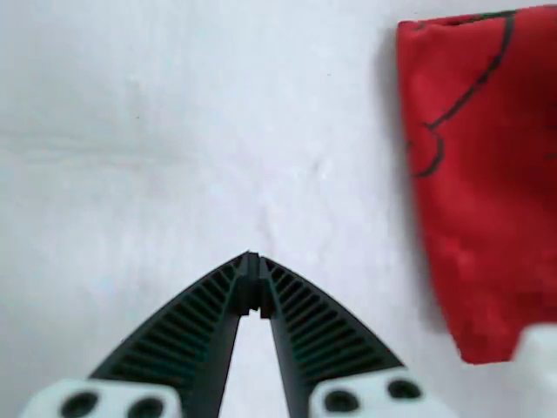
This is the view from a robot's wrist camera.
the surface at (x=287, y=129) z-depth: 18.1 centimeters
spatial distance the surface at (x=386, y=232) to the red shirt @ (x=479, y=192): 4.3 centimeters
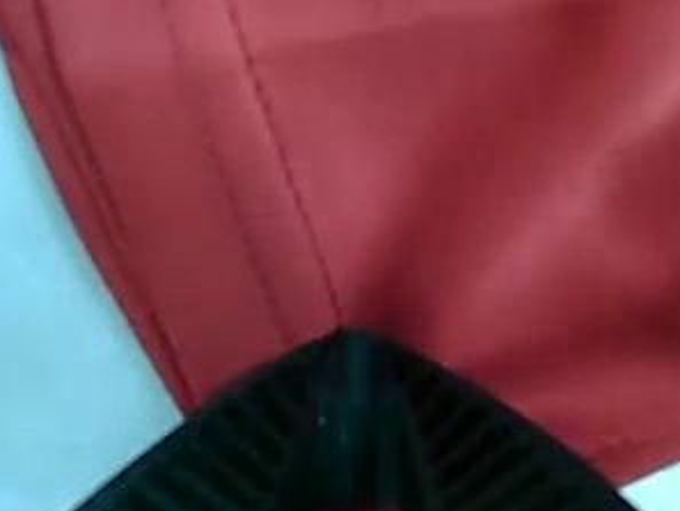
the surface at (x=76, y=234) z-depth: 12.4 centimeters
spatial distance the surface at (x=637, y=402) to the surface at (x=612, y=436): 0.6 centimeters
